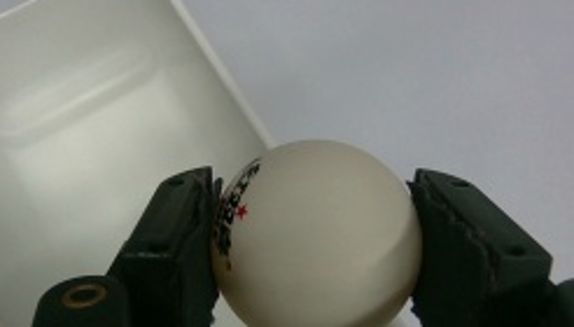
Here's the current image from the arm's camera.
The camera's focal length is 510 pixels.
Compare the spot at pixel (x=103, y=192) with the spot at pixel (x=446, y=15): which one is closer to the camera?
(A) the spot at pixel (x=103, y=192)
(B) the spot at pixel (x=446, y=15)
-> A
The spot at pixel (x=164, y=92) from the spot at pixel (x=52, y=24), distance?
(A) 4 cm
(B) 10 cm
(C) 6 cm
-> C
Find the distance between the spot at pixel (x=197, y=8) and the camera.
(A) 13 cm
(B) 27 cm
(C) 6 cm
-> B
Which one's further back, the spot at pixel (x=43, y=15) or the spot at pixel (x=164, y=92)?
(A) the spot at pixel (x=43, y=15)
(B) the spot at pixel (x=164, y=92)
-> B
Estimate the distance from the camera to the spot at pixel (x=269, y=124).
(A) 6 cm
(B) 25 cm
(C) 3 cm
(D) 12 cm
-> B
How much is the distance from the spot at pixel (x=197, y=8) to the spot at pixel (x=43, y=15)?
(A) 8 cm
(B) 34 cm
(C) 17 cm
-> A
